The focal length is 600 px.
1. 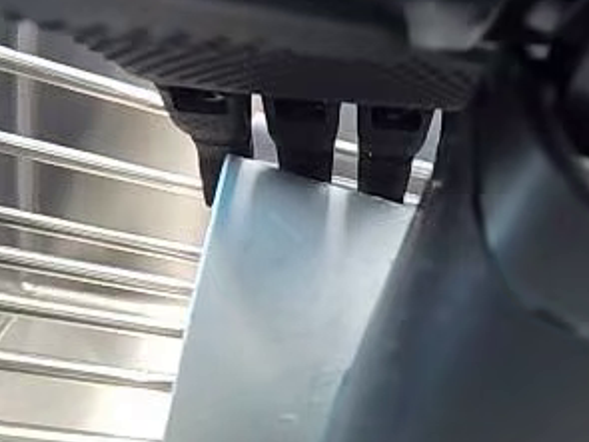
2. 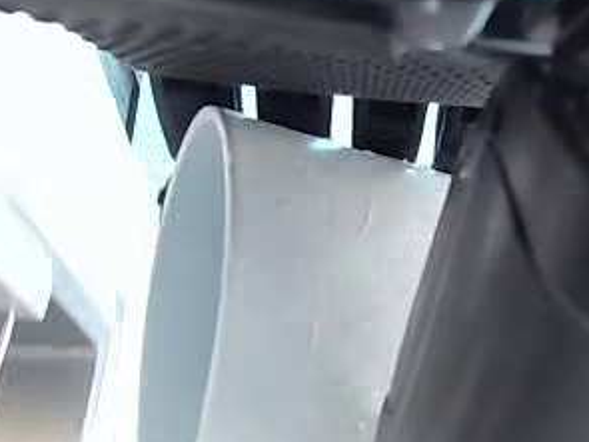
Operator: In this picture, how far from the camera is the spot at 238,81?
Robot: 3.7 inches
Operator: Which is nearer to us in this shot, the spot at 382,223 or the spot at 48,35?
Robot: the spot at 382,223
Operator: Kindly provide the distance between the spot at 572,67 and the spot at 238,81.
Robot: 2.1 inches
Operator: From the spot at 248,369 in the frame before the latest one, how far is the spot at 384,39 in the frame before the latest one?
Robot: 3.1 inches
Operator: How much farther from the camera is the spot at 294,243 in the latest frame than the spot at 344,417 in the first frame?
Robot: 0.9 inches
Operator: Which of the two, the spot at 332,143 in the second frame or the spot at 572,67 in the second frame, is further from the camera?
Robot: the spot at 332,143 in the second frame
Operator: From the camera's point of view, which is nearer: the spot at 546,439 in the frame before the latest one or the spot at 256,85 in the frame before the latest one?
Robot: the spot at 546,439 in the frame before the latest one
